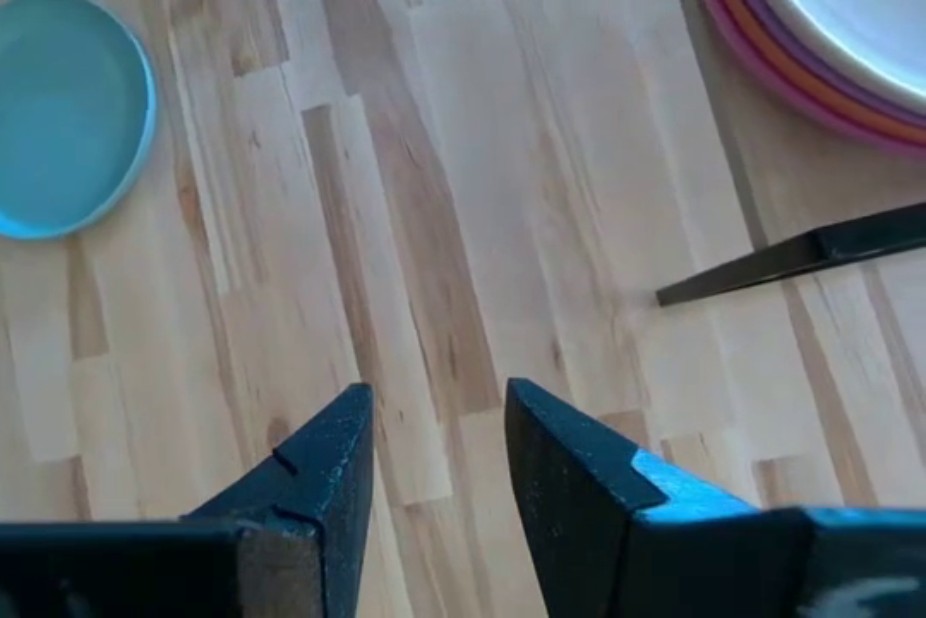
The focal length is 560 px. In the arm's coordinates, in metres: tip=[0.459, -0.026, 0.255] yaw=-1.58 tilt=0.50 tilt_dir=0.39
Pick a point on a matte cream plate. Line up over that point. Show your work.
Matte cream plate: pixel (863, 33)
Where the gripper would land: (488, 378)
Gap right in the image ≈ 0.120 m
Gap up in the image ≈ 0.108 m
Image right, in the arm's axes = (cos(yaw), sin(yaw)) = (cos(-1.58), sin(-1.58)) = (-0.009, -1.000)
Image up, in the arm's axes = (-sin(yaw), cos(yaw)) = (1.000, -0.009)
Move = gap right × image right + gap up × image up = 0.120 × (-0.009, -1.000) + 0.108 × (1.000, -0.009) = (0.107, -0.121) m
Target = tip + move = (0.459, -0.026) + (0.107, -0.121) = (0.566, -0.147) m
Distance to move = √(0.107² + (-0.121)²) = 0.162 m
Lined up before moving (within 0.02 m)? 0.162 ≥ 0.02, so no
